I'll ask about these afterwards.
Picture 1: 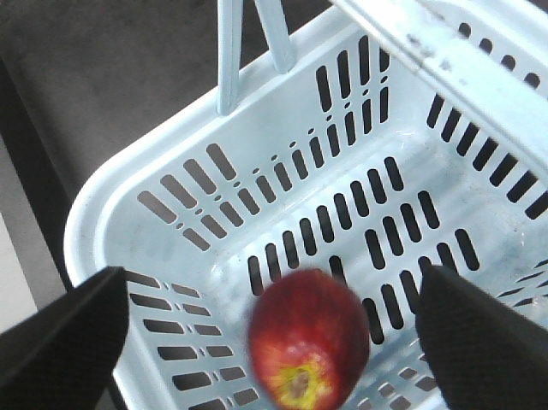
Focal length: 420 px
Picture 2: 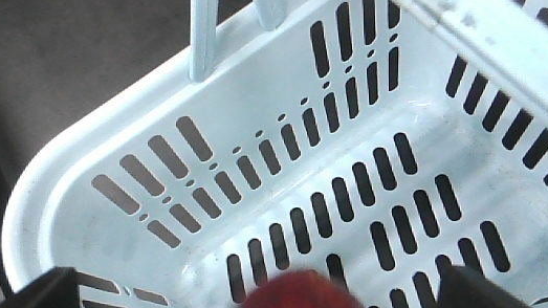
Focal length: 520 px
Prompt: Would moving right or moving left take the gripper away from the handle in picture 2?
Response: Left

